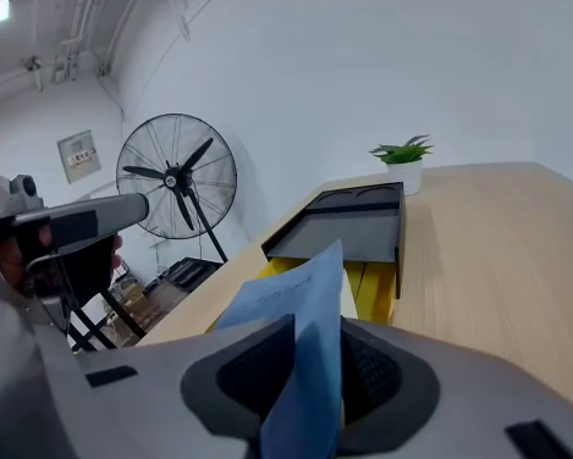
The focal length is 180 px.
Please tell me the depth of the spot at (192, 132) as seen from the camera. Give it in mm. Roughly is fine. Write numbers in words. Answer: nine hundred forty-three millimetres
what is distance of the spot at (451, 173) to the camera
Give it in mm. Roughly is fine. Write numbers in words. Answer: four hundred seventy-four millimetres
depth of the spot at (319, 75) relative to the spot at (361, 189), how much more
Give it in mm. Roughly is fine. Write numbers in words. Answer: two hundred eighty-four millimetres
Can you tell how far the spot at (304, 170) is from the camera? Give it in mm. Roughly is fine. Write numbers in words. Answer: nine hundred forty-one millimetres
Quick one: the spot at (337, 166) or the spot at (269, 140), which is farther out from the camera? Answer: the spot at (269, 140)
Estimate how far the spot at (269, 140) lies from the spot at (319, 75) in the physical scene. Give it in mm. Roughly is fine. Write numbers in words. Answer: four hundred twenty-six millimetres
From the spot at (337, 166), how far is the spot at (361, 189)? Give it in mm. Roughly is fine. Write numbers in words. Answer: five hundred seventeen millimetres
